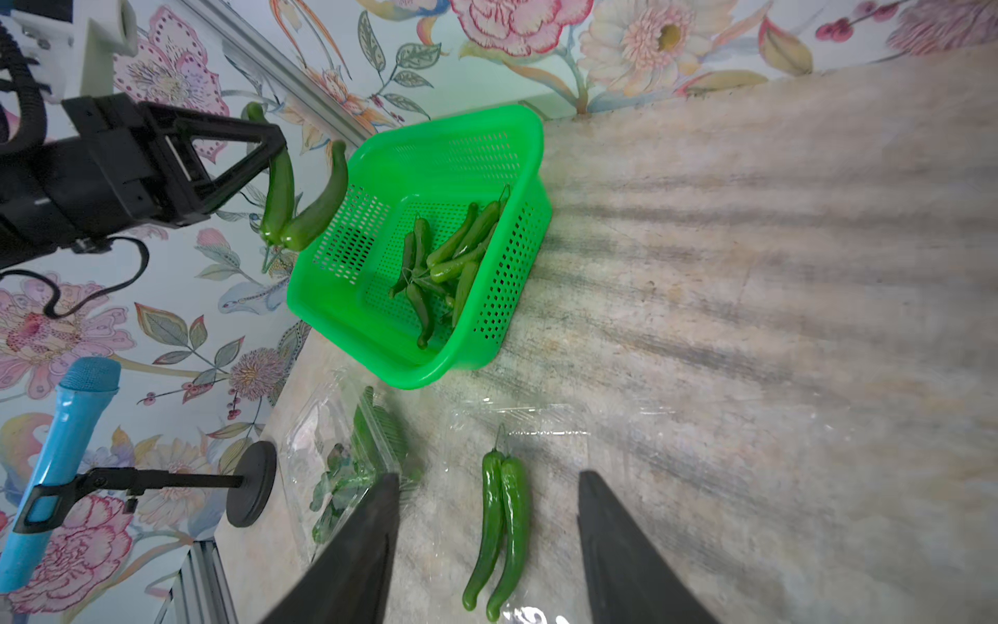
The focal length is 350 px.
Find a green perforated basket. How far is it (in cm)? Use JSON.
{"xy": [421, 378], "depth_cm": 27.3}
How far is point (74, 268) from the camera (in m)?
0.45
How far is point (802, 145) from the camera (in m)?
0.26
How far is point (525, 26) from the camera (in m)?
0.34
